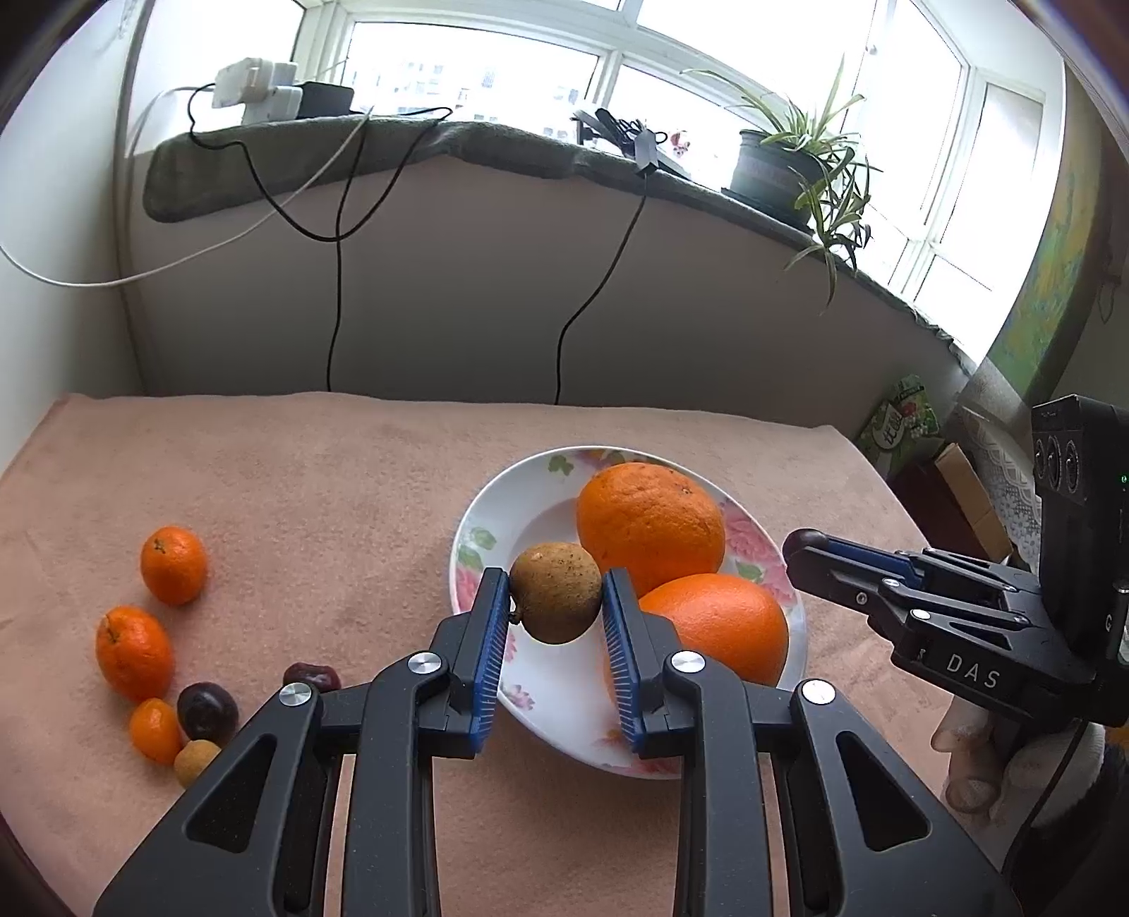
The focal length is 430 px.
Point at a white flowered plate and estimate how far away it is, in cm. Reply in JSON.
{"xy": [493, 508], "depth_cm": 20.4}
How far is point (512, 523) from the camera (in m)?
0.21
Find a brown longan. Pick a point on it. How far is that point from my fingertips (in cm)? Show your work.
Where the fingertips would meet: pixel (555, 582), depth ~ 13.1 cm
Brown longan: pixel (554, 591), depth ~ 11.0 cm
Ahead = object depth - fingertip depth = 11.0 - 13.1 = -2.1 cm
Right of the fingertips ~ 0.0 cm
Down from the fingertips ~ -0.3 cm
Distance = sqrt(ahead**2 + right**2 + down**2) = sqrt((-2.1)**2 + 0.0**2 + (-0.3)**2) = 2.1 cm
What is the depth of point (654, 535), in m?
0.17
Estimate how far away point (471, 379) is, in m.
0.44
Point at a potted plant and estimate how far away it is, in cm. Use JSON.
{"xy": [798, 163], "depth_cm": 35.7}
